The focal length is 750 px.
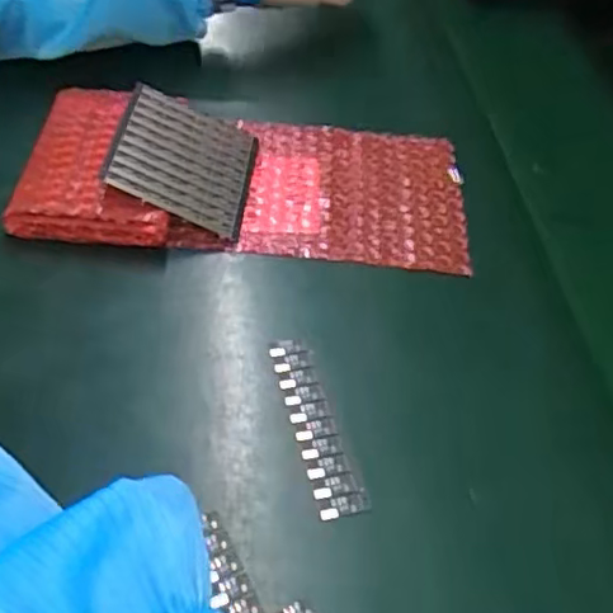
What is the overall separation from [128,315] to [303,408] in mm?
108

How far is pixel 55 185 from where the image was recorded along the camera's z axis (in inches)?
16.74

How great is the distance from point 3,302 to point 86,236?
60 millimetres

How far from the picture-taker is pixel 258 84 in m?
0.607

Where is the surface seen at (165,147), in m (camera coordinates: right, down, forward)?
(-0.095, -0.106, 0.489)

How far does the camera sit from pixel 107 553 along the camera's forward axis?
9.36 inches

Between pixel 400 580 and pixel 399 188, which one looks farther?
pixel 399 188

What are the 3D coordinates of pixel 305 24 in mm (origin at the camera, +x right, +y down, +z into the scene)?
(-2, -219, 579)

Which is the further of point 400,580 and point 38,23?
point 38,23

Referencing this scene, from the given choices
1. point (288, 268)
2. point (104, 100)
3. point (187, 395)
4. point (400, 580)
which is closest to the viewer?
point (400, 580)

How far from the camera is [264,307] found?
41.1cm

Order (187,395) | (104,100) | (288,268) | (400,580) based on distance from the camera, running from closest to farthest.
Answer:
(400,580)
(187,395)
(288,268)
(104,100)

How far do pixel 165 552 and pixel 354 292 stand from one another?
0.211m

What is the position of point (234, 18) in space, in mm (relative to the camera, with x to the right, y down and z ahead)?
(-59, -231, 589)

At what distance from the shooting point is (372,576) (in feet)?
1.073

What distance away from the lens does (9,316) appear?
1.320 feet

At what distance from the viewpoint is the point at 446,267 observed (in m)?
0.443

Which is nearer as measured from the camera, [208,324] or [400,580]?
[400,580]

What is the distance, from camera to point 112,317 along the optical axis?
399 millimetres

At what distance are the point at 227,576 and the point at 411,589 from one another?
77 mm

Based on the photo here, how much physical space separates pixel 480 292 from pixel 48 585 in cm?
28.7

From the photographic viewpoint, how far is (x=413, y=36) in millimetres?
560

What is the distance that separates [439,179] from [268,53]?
20.8cm
